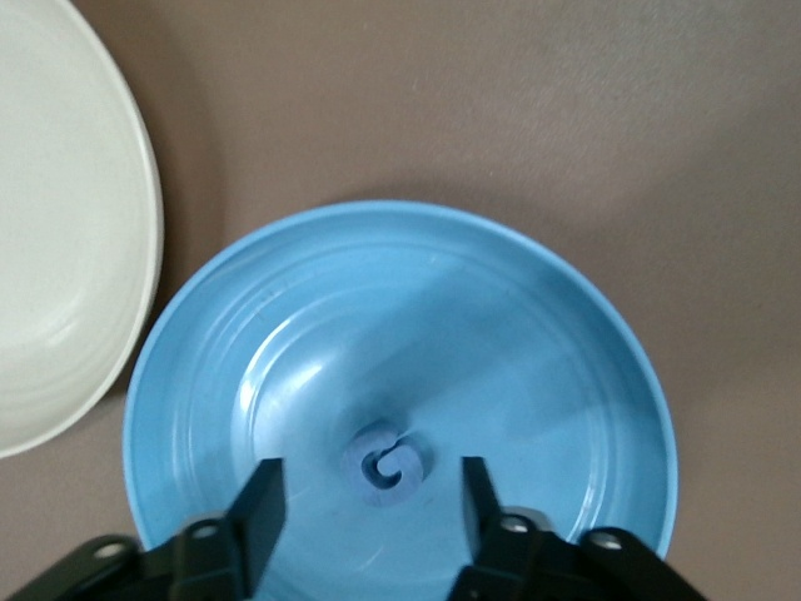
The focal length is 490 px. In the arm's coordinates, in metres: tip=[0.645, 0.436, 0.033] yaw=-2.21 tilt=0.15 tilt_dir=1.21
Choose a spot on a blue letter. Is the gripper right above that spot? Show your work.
Blue letter: at (388, 463)
Spot straight below the gripper: (382, 450)
Gap right in the picture: about 0.003 m
Gap up in the picture: about -0.004 m
Picture right, in the arm's axes = (cos(yaw), sin(yaw)) = (cos(-2.21), sin(-2.21)) = (-0.597, -0.803)
Picture up, in the arm's axes = (-sin(yaw), cos(yaw)) = (0.803, -0.597)
Move = gap right * picture right + gap up * picture up = 0.003 * (-0.597, -0.803) + (-0.004) * (0.803, -0.597) = (-0.005, 0.000) m
Target = tip + move = (0.645, 0.436) + (-0.005, 0.000) = (0.640, 0.436) m
Length of the move = sqrt((-0.005)^2 + 0.000^2) = 0.005 m
Lined up (within 0.02 m)? 0.005 < 0.02, so yes
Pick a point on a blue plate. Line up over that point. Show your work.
Blue plate: at (551, 327)
Spot straight below the gripper: (382, 450)
Gap right in the picture: about 0.061 m
Gap up in the picture: about 0.049 m
Picture right, in the arm's axes = (cos(yaw), sin(yaw)) = (cos(-2.21), sin(-2.21)) = (-0.597, -0.803)
Picture up, in the arm's axes = (-sin(yaw), cos(yaw)) = (0.803, -0.597)
Move = gap right * picture right + gap up * picture up = 0.061 * (-0.597, -0.803) + 0.049 * (0.803, -0.597) = (0.003, -0.078) m
Target = tip + move = (0.645, 0.436) + (0.003, -0.078) = (0.648, 0.358) m
Length of the move = sqrt(0.003^2 + (-0.078)^2) = 0.078 m
Lined up to begin with (within 0.02 m)? 0.078 >= 0.02, so no
